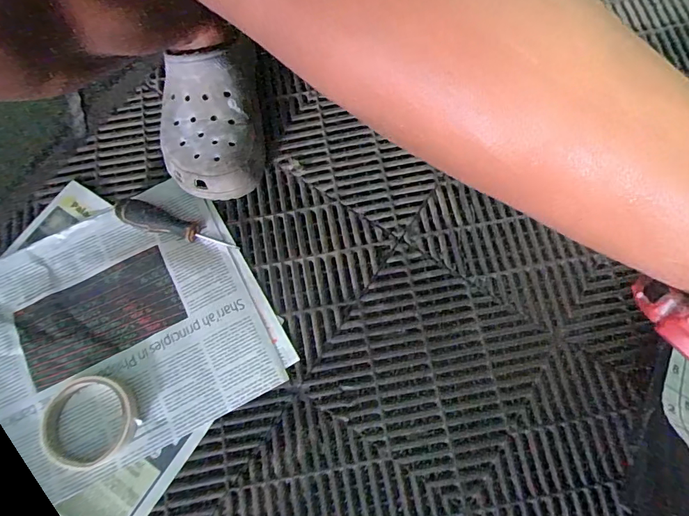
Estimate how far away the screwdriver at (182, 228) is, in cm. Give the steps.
Edges: (114, 205), (237, 247)
True size across the line of sight ≈ 14.9 cm
Size in pixels = √((237 − 114)² + (247 − 205)²) = 130 px
Focal length ≈ 440 px
Depth = focal length × true size ÷ size in pixels = 440 × 14.9 ÷ 130 = 50.4 cm
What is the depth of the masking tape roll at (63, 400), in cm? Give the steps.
Edges: (41, 423), (137, 423)
True size across the line of sight ≈ 9.8 cm
Size in pixels = 137 − 41 = 96 px
Depth = focal length × true size ÷ size in pixels = 440 × 9.8 ÷ 96 = 44.9 cm
